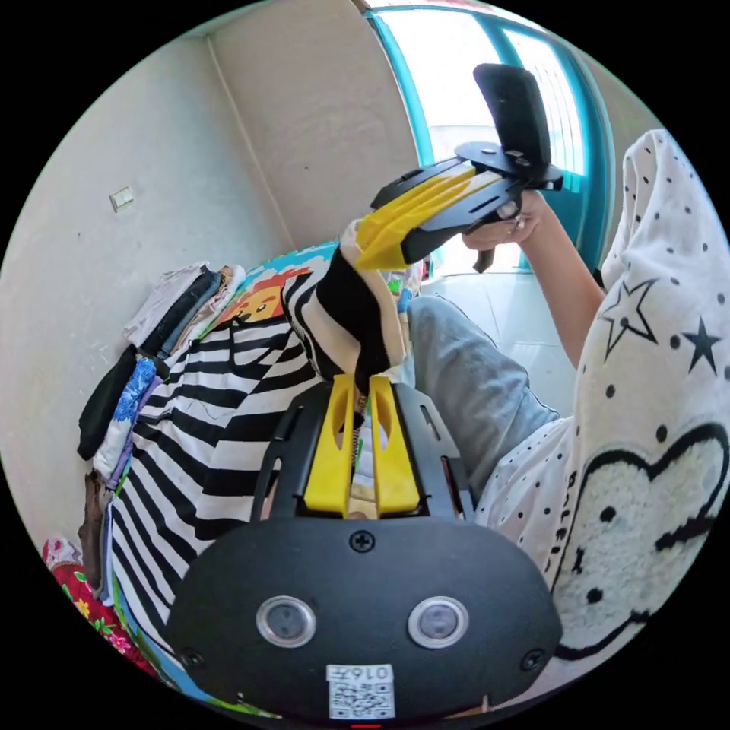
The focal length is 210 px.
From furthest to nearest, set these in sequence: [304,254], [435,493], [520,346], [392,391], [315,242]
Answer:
[315,242] → [520,346] → [304,254] → [392,391] → [435,493]

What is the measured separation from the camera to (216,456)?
30.4 centimetres

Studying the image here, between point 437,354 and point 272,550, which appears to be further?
point 437,354

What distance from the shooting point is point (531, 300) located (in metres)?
1.514

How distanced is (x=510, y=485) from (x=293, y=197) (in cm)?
236.1

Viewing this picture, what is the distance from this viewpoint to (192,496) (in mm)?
274

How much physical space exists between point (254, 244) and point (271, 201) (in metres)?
0.577

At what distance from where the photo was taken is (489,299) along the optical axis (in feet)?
5.440

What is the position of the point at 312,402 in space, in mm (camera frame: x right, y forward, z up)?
(-26, 98, -14)

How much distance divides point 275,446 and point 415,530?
59mm

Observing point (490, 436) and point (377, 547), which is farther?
point (490, 436)

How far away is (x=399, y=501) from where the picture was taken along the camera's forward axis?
0.200 feet

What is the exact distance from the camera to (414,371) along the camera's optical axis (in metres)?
0.474

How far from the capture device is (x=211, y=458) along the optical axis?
312 millimetres

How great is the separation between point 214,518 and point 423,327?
1.774 ft

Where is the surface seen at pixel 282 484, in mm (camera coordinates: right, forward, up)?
(-29, 64, -38)

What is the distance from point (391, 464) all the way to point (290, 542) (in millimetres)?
43

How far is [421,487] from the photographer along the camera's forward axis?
0.065m

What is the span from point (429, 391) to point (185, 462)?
0.557 meters

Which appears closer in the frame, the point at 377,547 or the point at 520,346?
the point at 377,547

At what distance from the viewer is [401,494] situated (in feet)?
0.207

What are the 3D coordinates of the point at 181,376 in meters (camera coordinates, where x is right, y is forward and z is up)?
(-0.581, 0.518, -0.013)

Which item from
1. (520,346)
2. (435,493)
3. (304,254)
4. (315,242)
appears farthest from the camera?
(315,242)
